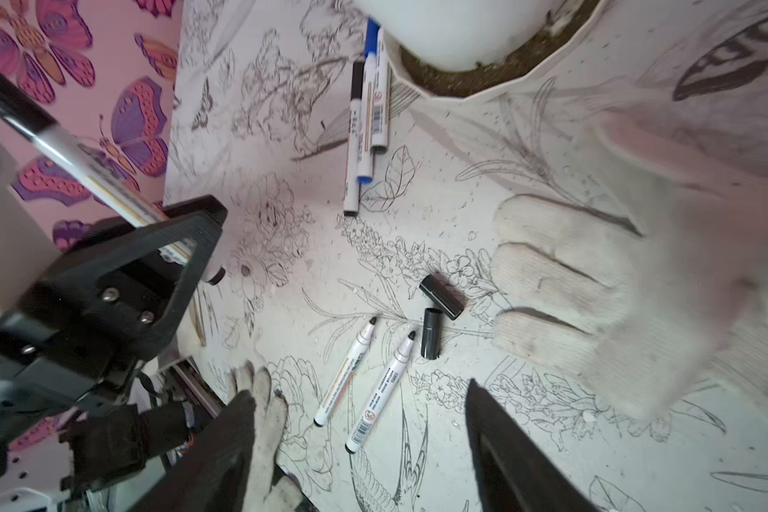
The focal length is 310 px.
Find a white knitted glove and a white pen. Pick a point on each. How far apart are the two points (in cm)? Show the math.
White knitted glove: pixel (643, 301), depth ≈ 15.4 cm
White pen: pixel (362, 341), depth ≈ 27.0 cm
Difference across the image ≈ 15.1 cm
Depth difference = 27.0 - 15.4 = 11.6 cm
Straight-line distance = √(difference across the image² + depth difference²) = √(15.1² + 11.6²) = 19.0 cm
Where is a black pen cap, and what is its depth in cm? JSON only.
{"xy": [435, 290], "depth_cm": 23.0}
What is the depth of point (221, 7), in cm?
48.5
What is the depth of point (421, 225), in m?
0.251
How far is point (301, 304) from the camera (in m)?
0.340
